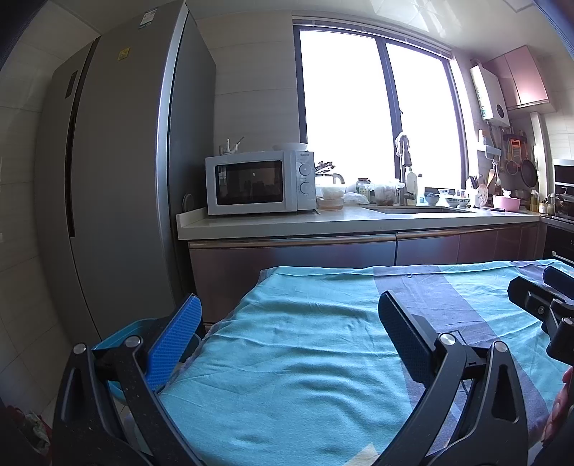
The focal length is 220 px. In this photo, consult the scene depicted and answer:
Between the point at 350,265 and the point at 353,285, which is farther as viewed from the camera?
the point at 350,265

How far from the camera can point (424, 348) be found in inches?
2.44

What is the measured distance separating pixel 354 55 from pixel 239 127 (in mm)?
1050

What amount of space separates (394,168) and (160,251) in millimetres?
1452

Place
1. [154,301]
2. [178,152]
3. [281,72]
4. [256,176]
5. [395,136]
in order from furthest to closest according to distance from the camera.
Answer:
1. [395,136]
2. [281,72]
3. [256,176]
4. [178,152]
5. [154,301]

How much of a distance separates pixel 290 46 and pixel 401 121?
3.133 feet

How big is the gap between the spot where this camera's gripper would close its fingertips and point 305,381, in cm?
13.6

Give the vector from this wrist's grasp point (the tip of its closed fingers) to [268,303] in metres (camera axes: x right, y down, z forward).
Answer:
(-0.035, 0.083, 0.222)

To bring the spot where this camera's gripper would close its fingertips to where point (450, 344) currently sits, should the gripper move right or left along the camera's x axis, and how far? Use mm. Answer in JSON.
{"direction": "right", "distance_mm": 59}

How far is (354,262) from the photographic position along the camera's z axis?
0.726m

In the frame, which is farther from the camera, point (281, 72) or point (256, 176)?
point (281, 72)

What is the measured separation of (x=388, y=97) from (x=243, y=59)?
104.1 cm

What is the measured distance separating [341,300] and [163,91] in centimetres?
77.8

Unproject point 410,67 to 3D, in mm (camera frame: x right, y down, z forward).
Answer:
(988, -1340, 1220)

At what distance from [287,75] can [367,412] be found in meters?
1.501

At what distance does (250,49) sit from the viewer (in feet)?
3.453

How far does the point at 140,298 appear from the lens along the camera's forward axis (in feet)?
2.059

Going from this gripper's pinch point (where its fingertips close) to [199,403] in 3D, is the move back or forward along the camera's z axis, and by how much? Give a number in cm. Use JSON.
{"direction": "forward", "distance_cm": 2.1}

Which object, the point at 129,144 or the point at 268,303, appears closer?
the point at 268,303

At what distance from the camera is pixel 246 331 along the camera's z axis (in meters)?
0.282

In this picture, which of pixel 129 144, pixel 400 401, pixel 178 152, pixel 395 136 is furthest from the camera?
pixel 395 136

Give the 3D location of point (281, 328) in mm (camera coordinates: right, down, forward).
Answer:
(-12, 137, 291)

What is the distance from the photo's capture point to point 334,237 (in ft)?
2.333

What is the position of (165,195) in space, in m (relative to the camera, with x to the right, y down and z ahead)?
(-0.399, -0.116, 0.622)

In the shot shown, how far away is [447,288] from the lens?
1.158ft

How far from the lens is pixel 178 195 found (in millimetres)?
716

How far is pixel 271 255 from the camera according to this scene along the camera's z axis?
0.708 metres
